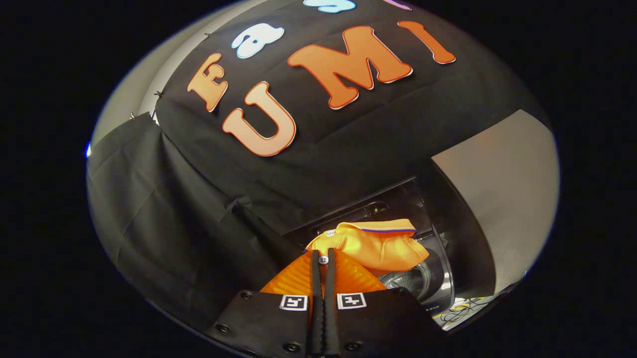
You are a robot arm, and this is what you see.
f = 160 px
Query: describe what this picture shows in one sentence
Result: A fisheye wrist view of a gripper with orange fingers at a yellow-orange cloth item, with a black cloth backdrop behind it carrying colourful letters, including UMI in orange.
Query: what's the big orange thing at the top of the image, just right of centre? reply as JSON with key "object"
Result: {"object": "letter M"}
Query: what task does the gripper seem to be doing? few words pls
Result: Handling a piece of orange-yellow fabric
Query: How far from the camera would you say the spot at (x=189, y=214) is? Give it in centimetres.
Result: 61.2cm
